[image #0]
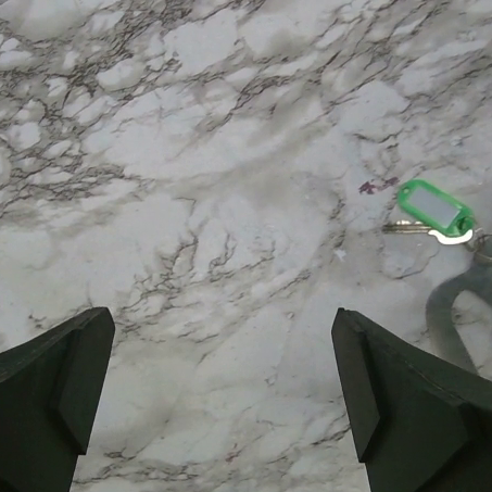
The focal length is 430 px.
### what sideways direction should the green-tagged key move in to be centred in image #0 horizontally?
Left.

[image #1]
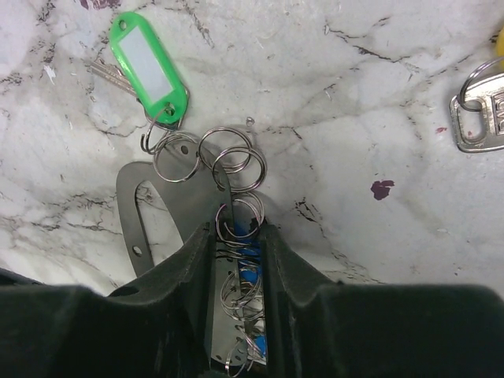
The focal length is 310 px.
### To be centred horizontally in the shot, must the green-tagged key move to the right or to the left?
Right.

